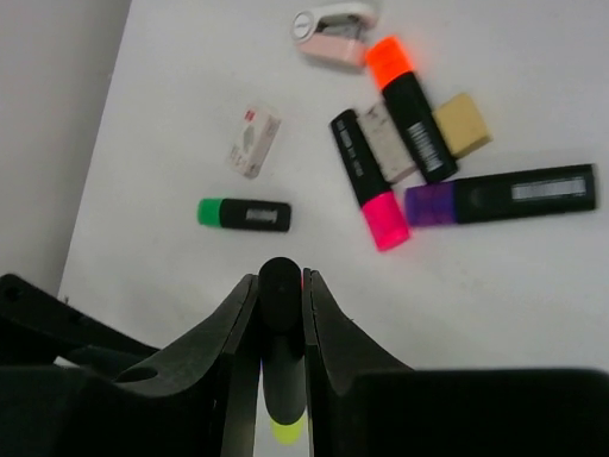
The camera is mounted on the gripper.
camera to the surface at 400,302 distance pls
Report lengths in cm. Number only.
=> 31.2
camera to the surface at 62,332 distance pls
Report lengths in cm. Number only.
=> 23.5
camera to the surface at 495,133 distance pls
Report lengths in cm. Number only.
=> 27.7
camera to the surface at 526,255 distance pls
Report lengths in cm. Number only.
=> 26.2
camera to the surface at 8,100 distance pls
Report lengths in cm. Number only.
=> 58.3
camera to the surface at 387,299 distance pls
Report lengths in cm. Number only.
=> 31.8
